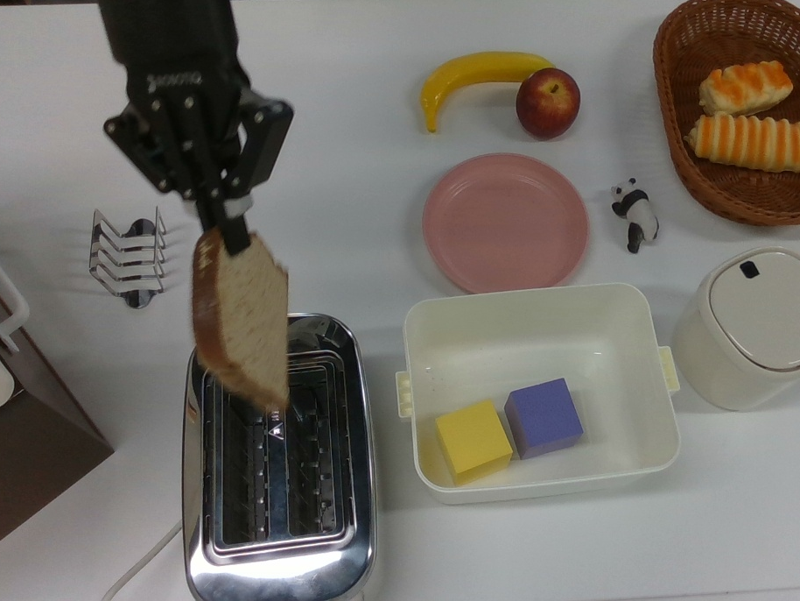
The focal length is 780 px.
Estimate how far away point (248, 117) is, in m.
0.468
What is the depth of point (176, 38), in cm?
43.7
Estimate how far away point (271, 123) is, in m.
0.460
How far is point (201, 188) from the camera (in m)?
0.506
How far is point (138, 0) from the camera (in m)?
0.428
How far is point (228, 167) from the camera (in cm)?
50.2
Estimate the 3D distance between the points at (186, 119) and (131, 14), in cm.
6.4
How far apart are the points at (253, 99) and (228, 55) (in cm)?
2.8
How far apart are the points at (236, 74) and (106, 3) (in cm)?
7.8
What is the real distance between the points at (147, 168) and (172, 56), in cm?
9.1
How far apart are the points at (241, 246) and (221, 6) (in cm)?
14.8
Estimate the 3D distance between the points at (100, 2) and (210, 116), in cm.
8.5
